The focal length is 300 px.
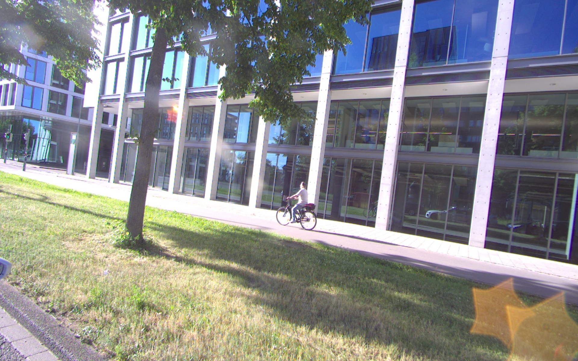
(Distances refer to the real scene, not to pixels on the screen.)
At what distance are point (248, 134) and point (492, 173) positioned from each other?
1588 cm

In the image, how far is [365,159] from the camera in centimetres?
1618

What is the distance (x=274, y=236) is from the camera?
338 inches

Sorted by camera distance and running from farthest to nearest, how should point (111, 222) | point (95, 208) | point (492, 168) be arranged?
point (492, 168), point (95, 208), point (111, 222)

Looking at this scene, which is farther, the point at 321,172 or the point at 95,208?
the point at 321,172

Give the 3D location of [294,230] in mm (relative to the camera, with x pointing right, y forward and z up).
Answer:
(144, 10758, -1476)

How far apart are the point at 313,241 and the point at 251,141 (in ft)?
47.7

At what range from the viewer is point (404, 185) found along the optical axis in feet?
54.2

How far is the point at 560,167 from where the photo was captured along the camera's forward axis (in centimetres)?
1189

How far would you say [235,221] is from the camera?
37.4 feet

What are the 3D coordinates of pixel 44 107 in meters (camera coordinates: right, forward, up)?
(-33.15, 39.97, 10.53)

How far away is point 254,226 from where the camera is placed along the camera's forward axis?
10.8 metres

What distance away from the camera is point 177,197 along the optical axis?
1913 cm

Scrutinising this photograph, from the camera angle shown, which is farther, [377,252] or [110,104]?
[110,104]

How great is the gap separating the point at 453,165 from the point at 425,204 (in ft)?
7.04

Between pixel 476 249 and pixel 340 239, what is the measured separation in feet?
18.3

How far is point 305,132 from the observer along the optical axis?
3065cm

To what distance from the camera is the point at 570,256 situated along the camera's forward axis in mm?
12823

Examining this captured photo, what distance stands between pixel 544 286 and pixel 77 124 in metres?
52.6

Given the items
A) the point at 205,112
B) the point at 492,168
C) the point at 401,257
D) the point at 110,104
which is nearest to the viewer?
the point at 401,257

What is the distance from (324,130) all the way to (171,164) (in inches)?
467

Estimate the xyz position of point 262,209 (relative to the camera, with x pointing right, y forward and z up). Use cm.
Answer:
(-162, 1711, -115)

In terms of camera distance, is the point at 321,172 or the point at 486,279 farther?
the point at 321,172
